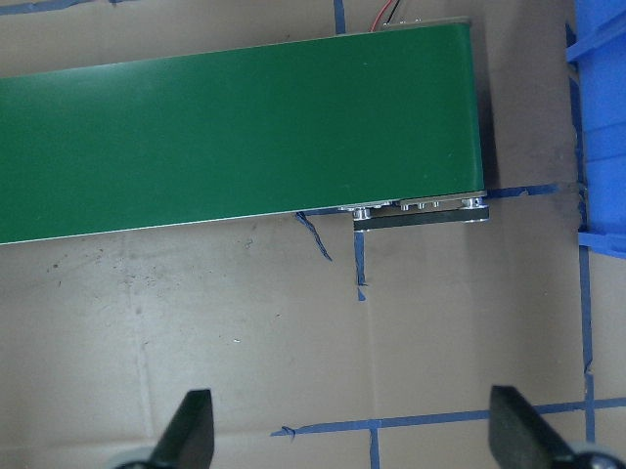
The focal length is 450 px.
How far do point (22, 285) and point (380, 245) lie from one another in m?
0.396

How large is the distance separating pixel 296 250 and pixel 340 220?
0.058 metres

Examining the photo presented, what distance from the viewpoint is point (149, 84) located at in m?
0.408

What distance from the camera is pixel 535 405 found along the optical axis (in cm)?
49.6

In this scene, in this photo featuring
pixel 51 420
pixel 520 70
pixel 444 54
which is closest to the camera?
pixel 444 54

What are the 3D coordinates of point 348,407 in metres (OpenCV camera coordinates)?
(0.033, 0.195, 0.499)

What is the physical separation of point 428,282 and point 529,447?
376 millimetres

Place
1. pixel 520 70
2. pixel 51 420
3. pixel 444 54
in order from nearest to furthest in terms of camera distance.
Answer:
pixel 444 54 < pixel 520 70 < pixel 51 420

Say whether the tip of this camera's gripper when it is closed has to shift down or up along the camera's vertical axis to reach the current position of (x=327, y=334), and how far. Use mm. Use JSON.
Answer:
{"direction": "down", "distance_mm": 53}

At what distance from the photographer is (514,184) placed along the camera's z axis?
47.9 centimetres

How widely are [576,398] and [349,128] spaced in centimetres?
38.7

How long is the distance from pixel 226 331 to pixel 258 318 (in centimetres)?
3.9

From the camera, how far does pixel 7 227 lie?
1.376ft

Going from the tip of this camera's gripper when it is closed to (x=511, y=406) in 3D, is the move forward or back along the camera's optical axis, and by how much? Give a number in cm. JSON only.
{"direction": "back", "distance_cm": 3.0}

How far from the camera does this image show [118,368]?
1.640ft

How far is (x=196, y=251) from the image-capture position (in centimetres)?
48.9

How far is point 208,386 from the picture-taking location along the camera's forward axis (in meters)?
0.500

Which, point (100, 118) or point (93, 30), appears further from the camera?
point (93, 30)

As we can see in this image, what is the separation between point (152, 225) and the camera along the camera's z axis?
41.5cm

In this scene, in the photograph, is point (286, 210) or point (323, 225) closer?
point (286, 210)

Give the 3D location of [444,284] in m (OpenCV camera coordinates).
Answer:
(0.135, 0.058, 0.488)

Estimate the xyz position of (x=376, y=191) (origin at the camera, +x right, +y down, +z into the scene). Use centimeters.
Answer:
(5.2, -3.6, 40.9)

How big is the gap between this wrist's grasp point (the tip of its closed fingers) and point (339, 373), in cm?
35.0

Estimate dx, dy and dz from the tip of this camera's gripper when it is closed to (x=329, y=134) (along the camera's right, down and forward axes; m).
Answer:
(-0.002, -0.148, 0.249)

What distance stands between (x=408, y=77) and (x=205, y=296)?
304 mm

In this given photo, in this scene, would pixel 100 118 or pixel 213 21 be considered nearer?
pixel 100 118

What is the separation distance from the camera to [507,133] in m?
0.475
